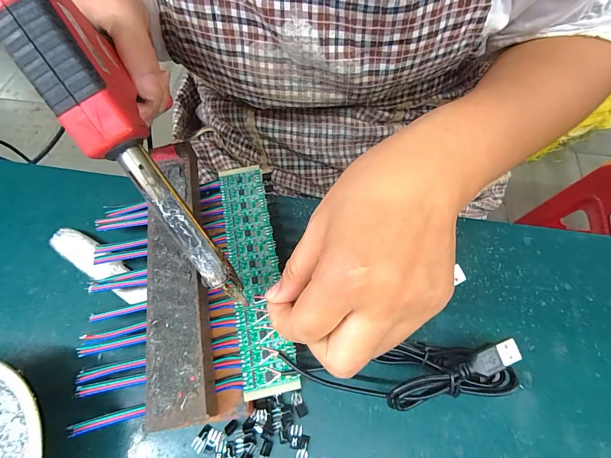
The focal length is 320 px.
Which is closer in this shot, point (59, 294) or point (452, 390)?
point (452, 390)

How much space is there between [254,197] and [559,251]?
22.8cm

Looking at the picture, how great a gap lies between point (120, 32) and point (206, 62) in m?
0.07

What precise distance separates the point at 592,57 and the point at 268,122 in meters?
0.24

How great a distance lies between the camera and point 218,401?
182mm

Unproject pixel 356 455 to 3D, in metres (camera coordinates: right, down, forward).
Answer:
(0.029, 0.130, 0.182)

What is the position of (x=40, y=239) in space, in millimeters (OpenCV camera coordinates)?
(-211, 8, 252)

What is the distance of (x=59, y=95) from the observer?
0.459 feet

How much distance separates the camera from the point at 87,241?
243 mm

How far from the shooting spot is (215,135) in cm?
38.1

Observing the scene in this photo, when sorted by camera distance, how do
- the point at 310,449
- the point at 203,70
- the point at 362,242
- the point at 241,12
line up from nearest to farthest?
the point at 362,242 < the point at 310,449 < the point at 241,12 < the point at 203,70

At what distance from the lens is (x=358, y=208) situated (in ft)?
0.49

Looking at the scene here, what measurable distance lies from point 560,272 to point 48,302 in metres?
0.37

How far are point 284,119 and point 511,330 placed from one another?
0.834 feet

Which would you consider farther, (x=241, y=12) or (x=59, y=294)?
(x=59, y=294)

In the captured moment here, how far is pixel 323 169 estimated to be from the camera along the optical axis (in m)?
0.33

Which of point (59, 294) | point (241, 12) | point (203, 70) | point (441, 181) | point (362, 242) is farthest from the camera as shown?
point (203, 70)

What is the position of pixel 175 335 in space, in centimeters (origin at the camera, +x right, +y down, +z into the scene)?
(-7.4, 6.1, 18.1)

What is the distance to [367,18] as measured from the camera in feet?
0.63

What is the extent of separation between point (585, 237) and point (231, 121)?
0.32 m

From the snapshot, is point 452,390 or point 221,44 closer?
point 452,390

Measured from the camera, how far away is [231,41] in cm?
22.7

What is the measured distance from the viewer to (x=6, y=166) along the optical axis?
28.4cm
